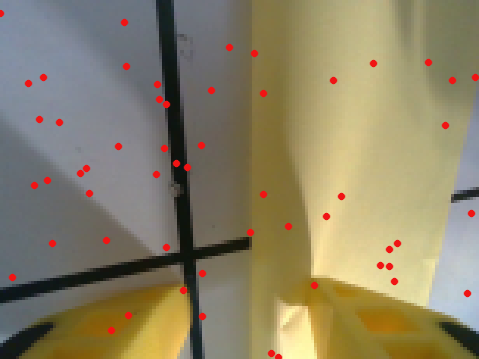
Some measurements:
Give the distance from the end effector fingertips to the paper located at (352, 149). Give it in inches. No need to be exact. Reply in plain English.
My estimate: 2 inches.
